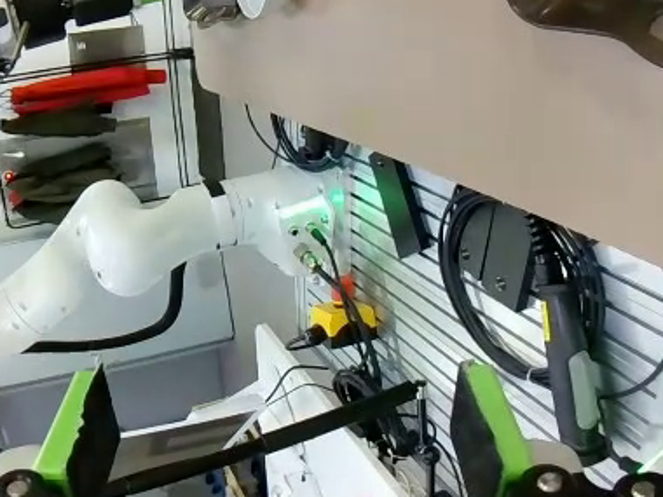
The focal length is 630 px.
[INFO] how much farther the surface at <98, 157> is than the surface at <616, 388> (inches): 148
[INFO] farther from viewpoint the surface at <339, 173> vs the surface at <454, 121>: surface at <339, 173>
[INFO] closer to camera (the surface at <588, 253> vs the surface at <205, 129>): surface at <588, 253>
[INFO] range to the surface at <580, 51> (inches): 13
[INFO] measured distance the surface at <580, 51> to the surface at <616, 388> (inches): 14
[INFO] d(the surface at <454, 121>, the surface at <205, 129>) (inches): 161
